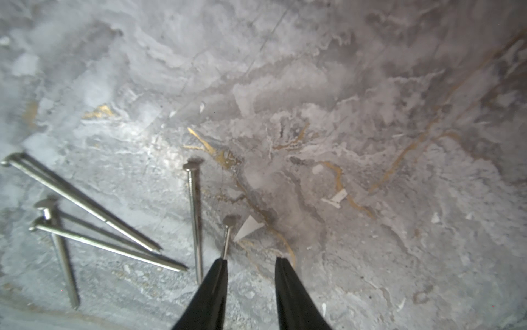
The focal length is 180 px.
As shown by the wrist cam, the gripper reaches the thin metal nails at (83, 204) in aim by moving up.
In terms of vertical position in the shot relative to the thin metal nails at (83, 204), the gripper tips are further down.
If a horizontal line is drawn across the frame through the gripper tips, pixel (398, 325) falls below it.
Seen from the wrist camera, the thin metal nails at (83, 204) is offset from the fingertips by 83 mm to the left.
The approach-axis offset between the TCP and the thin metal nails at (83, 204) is 7 mm.
